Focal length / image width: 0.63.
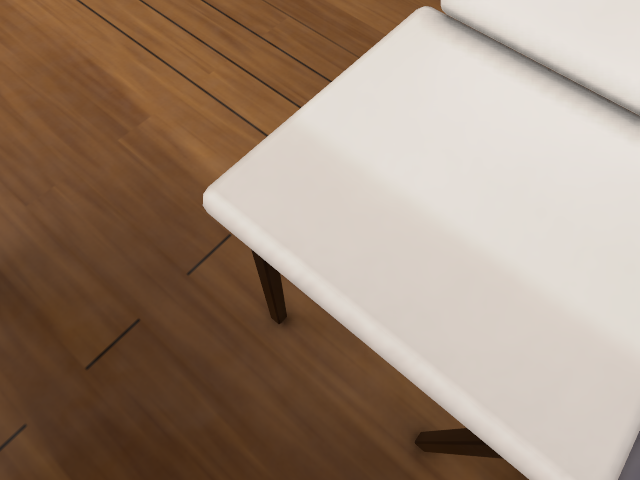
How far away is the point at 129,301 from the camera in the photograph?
858 millimetres

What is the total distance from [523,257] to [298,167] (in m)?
0.25

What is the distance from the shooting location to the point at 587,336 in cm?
37.4

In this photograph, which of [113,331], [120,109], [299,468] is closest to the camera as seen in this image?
[299,468]

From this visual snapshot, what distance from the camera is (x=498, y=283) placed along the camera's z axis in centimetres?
39.4

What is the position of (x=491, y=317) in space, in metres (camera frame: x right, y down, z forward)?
(0.158, 0.072, 0.379)

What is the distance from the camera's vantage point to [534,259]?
0.41 meters

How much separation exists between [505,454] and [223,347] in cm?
59.4

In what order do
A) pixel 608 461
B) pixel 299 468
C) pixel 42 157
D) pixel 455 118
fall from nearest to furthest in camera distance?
pixel 608 461, pixel 455 118, pixel 299 468, pixel 42 157

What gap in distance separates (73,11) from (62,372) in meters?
1.09

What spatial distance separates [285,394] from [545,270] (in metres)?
0.55

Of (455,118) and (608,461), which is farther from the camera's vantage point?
(455,118)

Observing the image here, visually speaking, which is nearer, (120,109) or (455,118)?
(455,118)

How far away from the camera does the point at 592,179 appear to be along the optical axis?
45.1 centimetres

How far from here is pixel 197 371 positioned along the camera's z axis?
31.50 inches

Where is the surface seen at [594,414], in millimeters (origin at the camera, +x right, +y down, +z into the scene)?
(230, 147, 345)

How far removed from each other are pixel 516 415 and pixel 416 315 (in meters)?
0.11

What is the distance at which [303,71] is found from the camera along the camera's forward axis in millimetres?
1167

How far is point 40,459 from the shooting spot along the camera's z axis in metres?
0.73

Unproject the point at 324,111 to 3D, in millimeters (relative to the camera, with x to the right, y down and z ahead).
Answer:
(5, -152, 484)

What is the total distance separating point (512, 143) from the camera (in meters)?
0.47

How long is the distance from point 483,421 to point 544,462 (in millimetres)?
53

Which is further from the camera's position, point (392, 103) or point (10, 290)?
point (10, 290)
